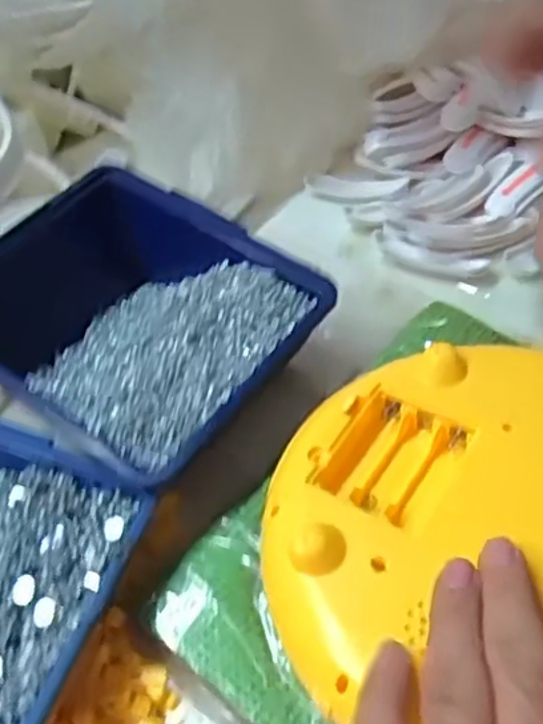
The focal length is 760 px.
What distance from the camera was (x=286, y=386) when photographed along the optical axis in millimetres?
402

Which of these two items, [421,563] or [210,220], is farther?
[210,220]

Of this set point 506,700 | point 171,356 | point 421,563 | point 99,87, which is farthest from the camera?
point 99,87

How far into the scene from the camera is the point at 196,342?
0.361 meters

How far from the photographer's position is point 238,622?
0.307 metres

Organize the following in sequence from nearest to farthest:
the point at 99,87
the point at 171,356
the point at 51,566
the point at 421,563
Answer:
the point at 421,563 < the point at 51,566 < the point at 171,356 < the point at 99,87

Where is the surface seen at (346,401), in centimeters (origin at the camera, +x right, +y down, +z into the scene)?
(3.3, 1.7, 32.7)

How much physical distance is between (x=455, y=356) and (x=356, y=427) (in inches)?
2.09

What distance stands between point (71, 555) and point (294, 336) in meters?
0.142

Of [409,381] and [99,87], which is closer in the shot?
[409,381]

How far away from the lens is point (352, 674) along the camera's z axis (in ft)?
0.823

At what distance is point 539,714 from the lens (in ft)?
0.663

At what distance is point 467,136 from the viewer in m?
0.489

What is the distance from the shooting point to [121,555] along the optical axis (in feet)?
1.005

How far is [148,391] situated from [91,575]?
84 millimetres

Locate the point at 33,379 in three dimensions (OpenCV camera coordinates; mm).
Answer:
(-130, 10, 418)

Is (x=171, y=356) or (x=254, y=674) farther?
(x=171, y=356)

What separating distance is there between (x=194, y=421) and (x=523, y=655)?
0.565ft

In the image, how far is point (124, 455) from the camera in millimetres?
328

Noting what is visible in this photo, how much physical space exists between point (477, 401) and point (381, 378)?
42mm

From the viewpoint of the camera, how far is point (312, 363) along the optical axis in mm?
414

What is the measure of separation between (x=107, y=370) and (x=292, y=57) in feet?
0.845

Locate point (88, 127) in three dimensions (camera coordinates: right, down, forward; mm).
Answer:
(-138, -177, 571)
